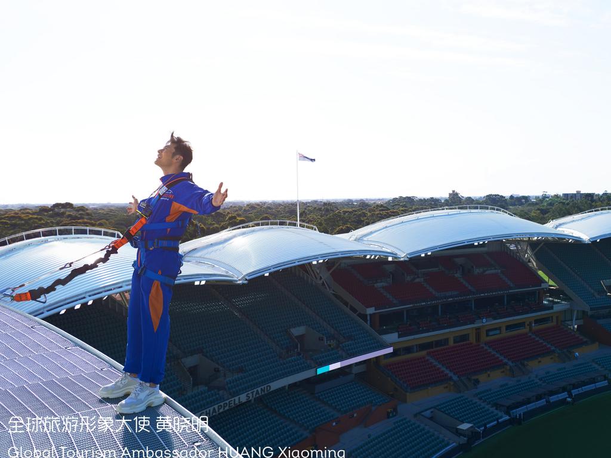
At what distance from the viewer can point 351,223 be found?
7850cm

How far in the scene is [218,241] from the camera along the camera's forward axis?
2872 cm

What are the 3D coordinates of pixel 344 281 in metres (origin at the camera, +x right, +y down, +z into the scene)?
(2.64, 3.52, 33.50)

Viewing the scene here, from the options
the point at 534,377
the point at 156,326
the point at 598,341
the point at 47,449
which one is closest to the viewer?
the point at 47,449

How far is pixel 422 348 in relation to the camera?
32.3 m

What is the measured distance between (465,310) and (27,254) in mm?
28155

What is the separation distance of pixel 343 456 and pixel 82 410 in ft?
57.9

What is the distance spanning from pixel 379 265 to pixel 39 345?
29.1 m

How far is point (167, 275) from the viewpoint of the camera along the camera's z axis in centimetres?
694

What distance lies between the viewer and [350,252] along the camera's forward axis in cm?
2727

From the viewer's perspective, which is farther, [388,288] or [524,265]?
[524,265]

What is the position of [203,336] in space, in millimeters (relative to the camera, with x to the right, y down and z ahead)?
(-4963, 5195, 24094)

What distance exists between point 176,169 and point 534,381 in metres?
31.4

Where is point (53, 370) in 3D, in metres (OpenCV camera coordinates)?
(-3.98, 2.23, 7.85)

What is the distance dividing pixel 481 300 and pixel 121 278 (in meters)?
27.6

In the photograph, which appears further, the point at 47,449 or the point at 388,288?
the point at 388,288

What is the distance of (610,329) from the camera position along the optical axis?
3884 cm

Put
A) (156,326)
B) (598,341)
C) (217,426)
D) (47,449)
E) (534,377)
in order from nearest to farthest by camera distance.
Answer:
(47,449)
(156,326)
(217,426)
(534,377)
(598,341)

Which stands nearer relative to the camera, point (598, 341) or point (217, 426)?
point (217, 426)

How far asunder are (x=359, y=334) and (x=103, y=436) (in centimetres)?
2366

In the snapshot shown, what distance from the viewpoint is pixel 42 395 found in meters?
6.94

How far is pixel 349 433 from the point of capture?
2423 centimetres

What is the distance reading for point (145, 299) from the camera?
695cm
